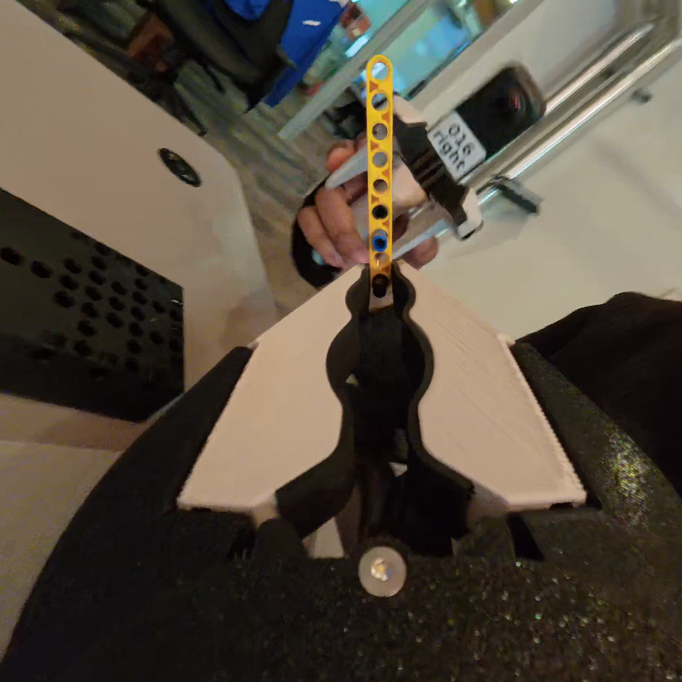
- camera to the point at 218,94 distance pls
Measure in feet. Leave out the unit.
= 9.8
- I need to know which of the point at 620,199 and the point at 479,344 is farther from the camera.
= point at 620,199
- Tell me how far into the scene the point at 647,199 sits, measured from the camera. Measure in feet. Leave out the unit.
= 7.0
